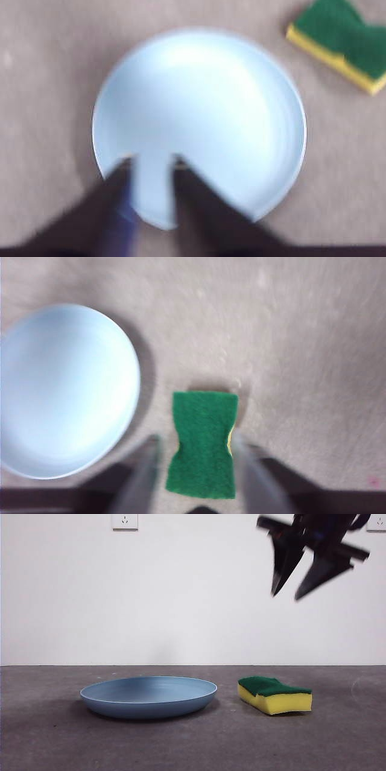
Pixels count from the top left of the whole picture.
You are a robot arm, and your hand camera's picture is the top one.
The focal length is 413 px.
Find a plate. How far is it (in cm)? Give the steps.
Location: (200, 126)
Opposite edges: (92, 138), (304, 117)
Size in pixels = √((304 − 92)² + (138 − 117)²) = 213 px
Physical size ≈ 20.3 cm
Distance = focal length × physical size / size in pixels = 413 × 20.3 / 213 = 39.4 cm
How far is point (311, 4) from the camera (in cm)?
47.2
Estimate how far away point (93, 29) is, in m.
0.49
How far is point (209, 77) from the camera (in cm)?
43.7
